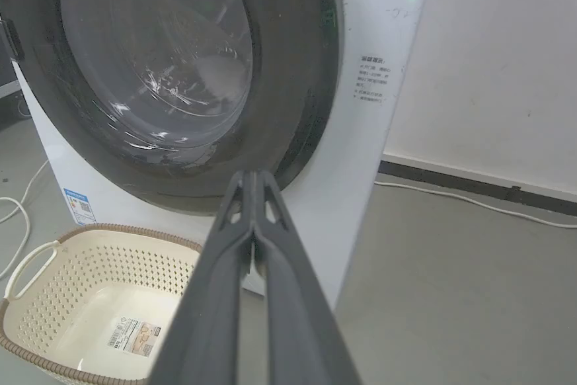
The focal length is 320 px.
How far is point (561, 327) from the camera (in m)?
0.571
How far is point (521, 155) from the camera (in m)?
0.781
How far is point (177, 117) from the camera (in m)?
0.497
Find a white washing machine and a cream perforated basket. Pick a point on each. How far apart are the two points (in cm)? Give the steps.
White washing machine: at (210, 40), depth ≈ 41.2 cm
Cream perforated basket: at (84, 322), depth ≈ 59.3 cm
Offset across the image ≈ 52.0 cm
Depth offset = 59.3 − 41.2 = 18.1 cm
Total distance = √(offset across the image² + depth offset²) = √(52.0² + 18.1²) = 55.1 cm
